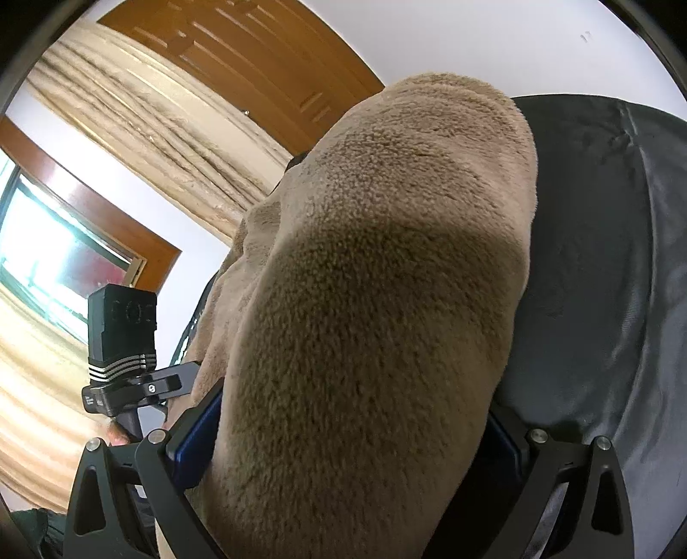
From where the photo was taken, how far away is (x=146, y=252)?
814 millimetres

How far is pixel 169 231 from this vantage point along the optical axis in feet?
2.741

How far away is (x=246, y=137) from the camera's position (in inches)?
29.25

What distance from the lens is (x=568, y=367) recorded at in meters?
0.086

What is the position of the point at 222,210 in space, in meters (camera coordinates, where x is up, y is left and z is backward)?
(0.328, 0.448, -0.830)

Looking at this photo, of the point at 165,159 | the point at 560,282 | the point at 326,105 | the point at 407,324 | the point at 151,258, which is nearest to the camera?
the point at 407,324

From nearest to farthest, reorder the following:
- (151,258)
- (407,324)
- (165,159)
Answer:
1. (407,324)
2. (165,159)
3. (151,258)

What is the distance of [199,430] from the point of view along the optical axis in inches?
2.93

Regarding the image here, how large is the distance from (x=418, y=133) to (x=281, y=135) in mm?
1206

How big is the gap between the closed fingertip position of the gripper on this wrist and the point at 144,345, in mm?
235

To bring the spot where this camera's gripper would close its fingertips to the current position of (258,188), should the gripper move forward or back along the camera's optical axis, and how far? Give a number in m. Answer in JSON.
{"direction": "forward", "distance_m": 0.727}

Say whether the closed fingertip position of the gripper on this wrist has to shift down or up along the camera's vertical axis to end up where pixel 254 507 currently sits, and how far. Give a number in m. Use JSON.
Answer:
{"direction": "down", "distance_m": 0.019}

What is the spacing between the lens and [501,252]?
67 millimetres

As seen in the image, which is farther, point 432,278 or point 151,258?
point 151,258

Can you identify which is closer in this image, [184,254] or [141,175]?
[141,175]

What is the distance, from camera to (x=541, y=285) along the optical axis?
11.1 centimetres

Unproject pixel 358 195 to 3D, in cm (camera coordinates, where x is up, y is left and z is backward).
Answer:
(3.0, -0.3, -7.0)

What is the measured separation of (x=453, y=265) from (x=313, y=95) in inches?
55.27

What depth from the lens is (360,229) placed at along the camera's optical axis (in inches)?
2.63

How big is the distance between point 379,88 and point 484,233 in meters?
1.707

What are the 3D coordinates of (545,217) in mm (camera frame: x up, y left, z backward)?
(52, -121, -122)

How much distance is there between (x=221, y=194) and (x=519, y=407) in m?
0.981

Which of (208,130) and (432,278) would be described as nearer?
(432,278)

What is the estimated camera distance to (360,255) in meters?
0.065

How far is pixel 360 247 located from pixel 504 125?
75 mm

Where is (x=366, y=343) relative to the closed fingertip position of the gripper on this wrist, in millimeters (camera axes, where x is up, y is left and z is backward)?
(27, -3, 69)

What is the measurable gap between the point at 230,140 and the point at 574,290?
97.9 centimetres
